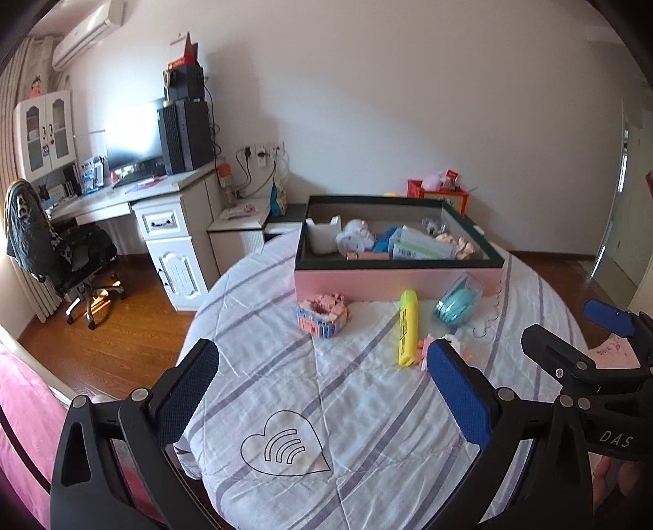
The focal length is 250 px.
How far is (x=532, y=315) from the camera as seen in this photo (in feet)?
0.84

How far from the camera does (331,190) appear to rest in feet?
4.77

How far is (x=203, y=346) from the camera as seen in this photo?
96mm

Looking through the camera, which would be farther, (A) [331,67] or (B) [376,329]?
(A) [331,67]

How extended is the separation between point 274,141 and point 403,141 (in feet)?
2.45

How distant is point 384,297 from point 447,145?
142.6cm

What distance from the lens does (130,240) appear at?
1.69 meters

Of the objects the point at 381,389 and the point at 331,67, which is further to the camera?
the point at 331,67

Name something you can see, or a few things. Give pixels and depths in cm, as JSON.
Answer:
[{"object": "block", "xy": [323, 315], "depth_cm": 26.1}, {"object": "marker", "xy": [408, 332], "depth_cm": 23.9}, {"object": "heart logo", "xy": [284, 449], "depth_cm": 15.7}]

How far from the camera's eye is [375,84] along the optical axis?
1099mm

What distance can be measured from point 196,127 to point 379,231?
112.4 centimetres

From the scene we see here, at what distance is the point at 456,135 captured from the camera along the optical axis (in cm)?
122.6

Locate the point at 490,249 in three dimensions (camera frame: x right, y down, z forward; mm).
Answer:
(248, -27, 306)

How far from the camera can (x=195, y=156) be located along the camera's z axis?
1.06 metres

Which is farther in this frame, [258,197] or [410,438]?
[258,197]

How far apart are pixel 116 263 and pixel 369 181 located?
7.329 feet

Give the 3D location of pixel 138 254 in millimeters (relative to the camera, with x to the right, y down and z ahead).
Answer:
(-1576, -121, 1759)

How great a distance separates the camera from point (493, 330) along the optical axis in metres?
0.25
